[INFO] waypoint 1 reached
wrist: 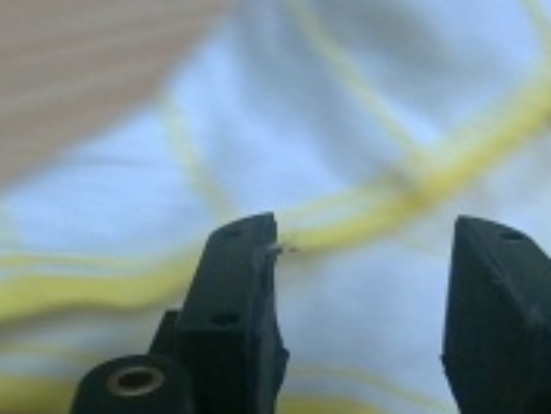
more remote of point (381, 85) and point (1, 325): point (381, 85)
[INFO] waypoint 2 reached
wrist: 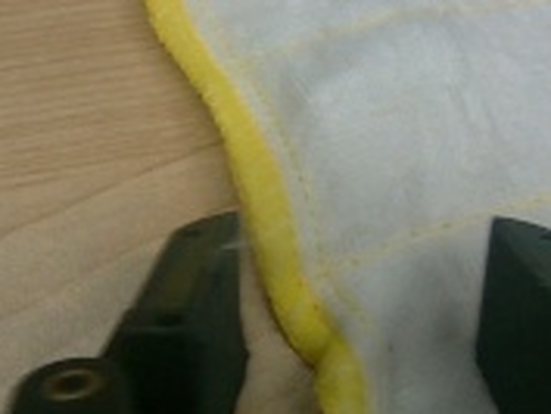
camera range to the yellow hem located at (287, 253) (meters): 0.100
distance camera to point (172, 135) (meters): 0.130
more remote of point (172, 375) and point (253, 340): point (253, 340)
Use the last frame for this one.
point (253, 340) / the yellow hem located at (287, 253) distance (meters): 0.014
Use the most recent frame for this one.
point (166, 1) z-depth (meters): 0.146
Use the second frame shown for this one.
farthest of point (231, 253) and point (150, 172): point (150, 172)
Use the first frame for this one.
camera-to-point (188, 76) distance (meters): 0.193
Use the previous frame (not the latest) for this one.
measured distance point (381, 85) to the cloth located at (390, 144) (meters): 0.017
